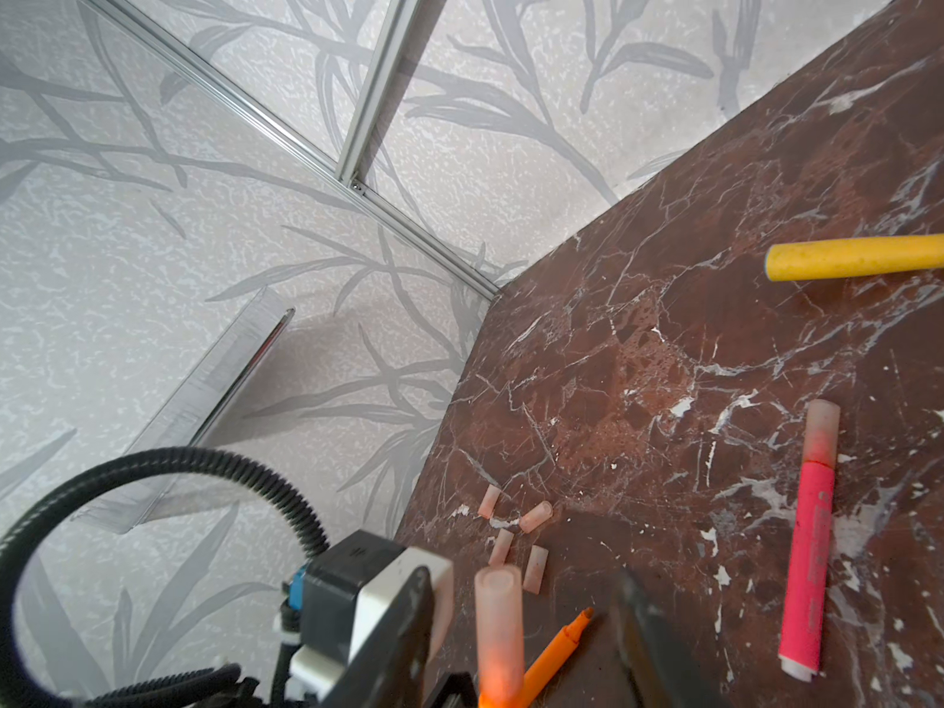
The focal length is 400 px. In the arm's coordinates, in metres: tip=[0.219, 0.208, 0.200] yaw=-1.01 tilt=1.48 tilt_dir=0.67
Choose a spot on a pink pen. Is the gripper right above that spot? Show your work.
Pink pen: pixel (799, 647)
Spot straight below the gripper: below the picture
Error right in the picture ≈ -0.006 m
Error up in the picture ≈ 0.031 m
Picture right, in the arm's axes = (cos(yaw), sin(yaw)) = (cos(-1.01), sin(-1.01)) = (0.532, -0.847)
Picture up, in the arm's axes = (-sin(yaw), cos(yaw)) = (0.847, 0.532)
Move = error right * picture right + error up * picture up = -0.006 * (0.532, -0.847) + 0.031 * (0.847, 0.532) = (0.023, 0.022) m
New position = tip + move = (0.219, 0.208) + (0.023, 0.022) = (0.242, 0.230) m
Distance to move = sqrt(0.023^2 + 0.022^2) = 0.032 m
Lined up (within 0.02 m)? 0.032 >= 0.02, so no
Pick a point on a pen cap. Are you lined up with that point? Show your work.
Pen cap: pixel (823, 414)
Spot straight below the gripper: below the picture
Error right in the picture ≈ 0.065 m
Error up in the picture ≈ 0.122 m
Picture right, in the arm's axes = (cos(yaw), sin(yaw)) = (cos(-1.01), sin(-1.01)) = (0.532, -0.847)
Picture up, in the arm's axes = (-sin(yaw), cos(yaw)) = (0.847, 0.532)
Move = error right * picture right + error up * picture up = 0.065 * (0.532, -0.847) + 0.122 * (0.847, 0.532) = (0.138, 0.010) m
New position = tip + move = (0.219, 0.208) + (0.138, 0.010) = (0.357, 0.218) m
Distance to move = sqrt(0.138^2 + 0.010^2) = 0.138 m
Lined up (within 0.02 m)? 0.138 >= 0.02, so no
